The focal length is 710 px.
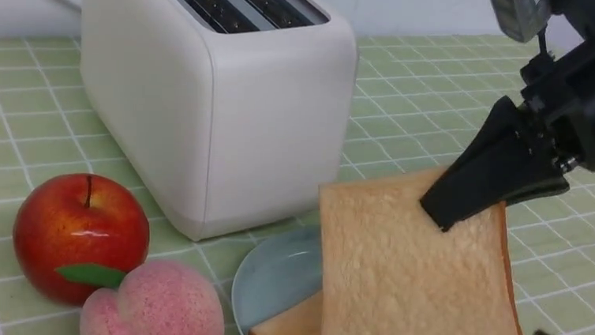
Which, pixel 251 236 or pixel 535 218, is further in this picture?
pixel 535 218

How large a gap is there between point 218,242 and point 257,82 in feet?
0.460

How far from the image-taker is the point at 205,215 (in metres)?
0.488

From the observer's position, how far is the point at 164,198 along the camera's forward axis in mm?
503

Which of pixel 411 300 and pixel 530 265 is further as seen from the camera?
pixel 530 265

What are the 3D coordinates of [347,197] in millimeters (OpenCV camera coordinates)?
(31, 18, 440)

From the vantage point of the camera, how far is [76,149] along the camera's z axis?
59.0cm

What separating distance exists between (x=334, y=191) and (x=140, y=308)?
14.1 centimetres

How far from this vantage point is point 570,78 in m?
0.366

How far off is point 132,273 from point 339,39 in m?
0.202

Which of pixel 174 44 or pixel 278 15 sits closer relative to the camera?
pixel 174 44

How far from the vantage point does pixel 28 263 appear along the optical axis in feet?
1.357

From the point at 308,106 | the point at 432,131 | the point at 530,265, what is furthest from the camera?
the point at 432,131

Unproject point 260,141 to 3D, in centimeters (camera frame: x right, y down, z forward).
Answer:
(-2.4, -1.7, 47.5)

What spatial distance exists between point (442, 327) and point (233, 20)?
0.246 metres

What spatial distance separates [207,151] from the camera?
0.459 meters

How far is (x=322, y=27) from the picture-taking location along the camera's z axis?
18.57 inches

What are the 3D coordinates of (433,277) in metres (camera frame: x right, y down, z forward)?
(0.081, 0.065, 0.421)

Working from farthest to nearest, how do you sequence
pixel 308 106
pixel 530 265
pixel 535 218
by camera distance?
pixel 535 218, pixel 530 265, pixel 308 106

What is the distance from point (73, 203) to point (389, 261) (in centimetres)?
19.0

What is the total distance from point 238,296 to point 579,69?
0.249 meters

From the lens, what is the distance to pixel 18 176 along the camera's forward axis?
1.777 feet

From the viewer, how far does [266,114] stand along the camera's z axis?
464 millimetres
